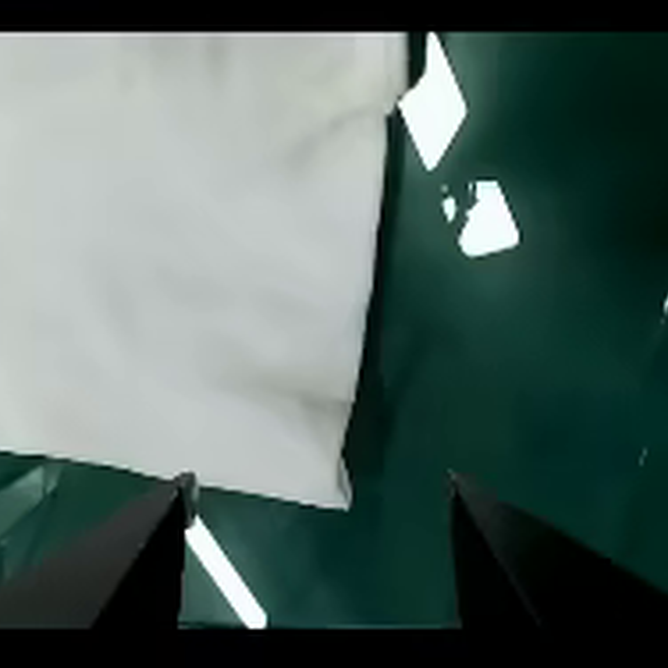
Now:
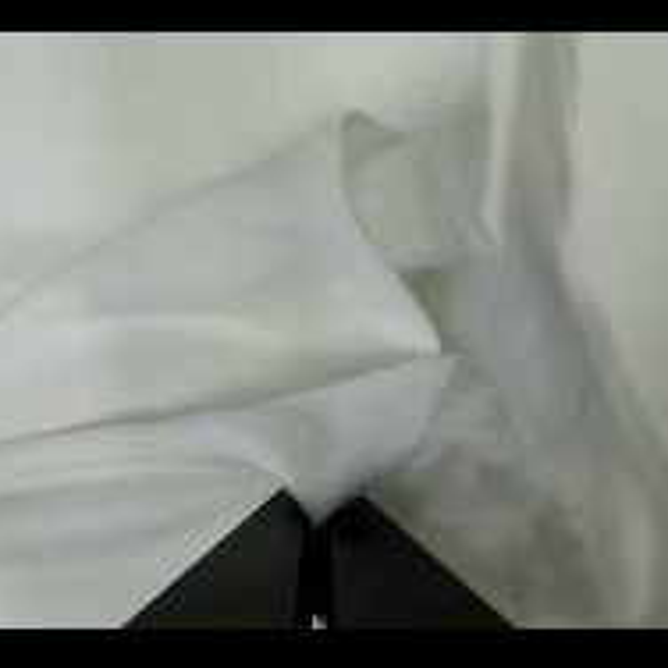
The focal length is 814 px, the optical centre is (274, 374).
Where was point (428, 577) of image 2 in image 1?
on the gripper
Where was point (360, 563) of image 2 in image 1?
on the gripper
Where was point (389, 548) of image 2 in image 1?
on the gripper
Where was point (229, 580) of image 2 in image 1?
on the gripper
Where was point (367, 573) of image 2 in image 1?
on the gripper
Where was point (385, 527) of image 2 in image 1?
on the gripper
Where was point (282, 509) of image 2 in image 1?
on the gripper
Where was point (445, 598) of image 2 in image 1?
on the gripper
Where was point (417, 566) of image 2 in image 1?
on the gripper
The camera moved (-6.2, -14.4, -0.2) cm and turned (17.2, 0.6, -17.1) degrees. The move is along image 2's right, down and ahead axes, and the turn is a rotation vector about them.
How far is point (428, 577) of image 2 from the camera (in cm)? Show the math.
In image 1: it moves with the camera, so can't triangulate
Depth by eye: about 11.9 cm
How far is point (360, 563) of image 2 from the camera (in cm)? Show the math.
In image 1: it moves with the camera, so can't triangulate
Depth by eye: about 12.7 cm
